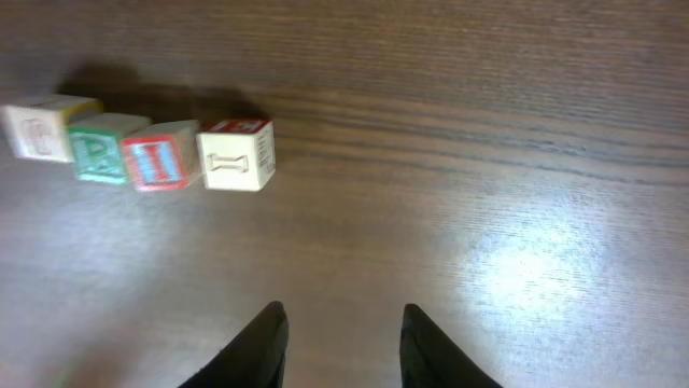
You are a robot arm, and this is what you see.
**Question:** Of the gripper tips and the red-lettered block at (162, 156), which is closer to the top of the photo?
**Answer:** The red-lettered block at (162, 156) is closer to the top edge than the gripper tips.

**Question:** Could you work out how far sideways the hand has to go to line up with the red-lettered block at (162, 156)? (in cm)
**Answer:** 9.4 centimeters to the left, approximately.

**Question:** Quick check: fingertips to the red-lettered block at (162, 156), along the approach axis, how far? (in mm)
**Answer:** 99 millimeters along the approach axis.

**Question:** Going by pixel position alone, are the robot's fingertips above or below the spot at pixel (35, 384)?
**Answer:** In the 2D image, the robot's fingertips are above the spot at pixel (35, 384).

